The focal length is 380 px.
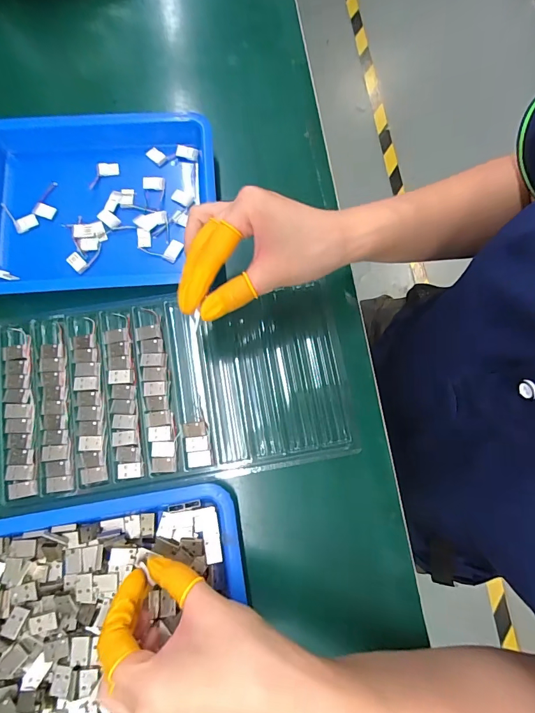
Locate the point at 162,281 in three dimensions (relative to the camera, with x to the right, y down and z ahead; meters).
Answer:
(-0.090, -0.064, 0.323)

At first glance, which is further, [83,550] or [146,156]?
[146,156]

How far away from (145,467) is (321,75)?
157.3cm

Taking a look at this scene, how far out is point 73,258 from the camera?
1.127ft

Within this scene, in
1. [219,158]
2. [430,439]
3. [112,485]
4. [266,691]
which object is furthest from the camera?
[219,158]

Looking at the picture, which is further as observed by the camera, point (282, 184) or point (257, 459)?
point (282, 184)

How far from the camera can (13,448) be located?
0.303 meters

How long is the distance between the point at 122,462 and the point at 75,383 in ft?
0.257

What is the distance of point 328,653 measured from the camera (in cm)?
29.6

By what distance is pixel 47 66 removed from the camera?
498 millimetres

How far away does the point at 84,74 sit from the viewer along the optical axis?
0.507 meters

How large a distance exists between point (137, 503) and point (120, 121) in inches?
13.49

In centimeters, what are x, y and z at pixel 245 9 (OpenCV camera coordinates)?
(-2.4, -38.0, 42.1)

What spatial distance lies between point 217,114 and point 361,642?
506mm

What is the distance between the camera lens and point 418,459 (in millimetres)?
284

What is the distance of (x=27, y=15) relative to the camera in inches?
17.71

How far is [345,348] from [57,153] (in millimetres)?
341

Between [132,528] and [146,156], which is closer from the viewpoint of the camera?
[132,528]

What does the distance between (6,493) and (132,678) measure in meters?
0.180

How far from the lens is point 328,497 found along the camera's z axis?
1.037 ft

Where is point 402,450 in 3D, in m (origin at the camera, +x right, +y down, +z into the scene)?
(0.112, 0.079, 0.311)

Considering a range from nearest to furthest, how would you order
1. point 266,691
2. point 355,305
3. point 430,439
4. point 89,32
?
point 266,691 → point 430,439 → point 355,305 → point 89,32

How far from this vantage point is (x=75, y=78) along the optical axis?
0.510 meters
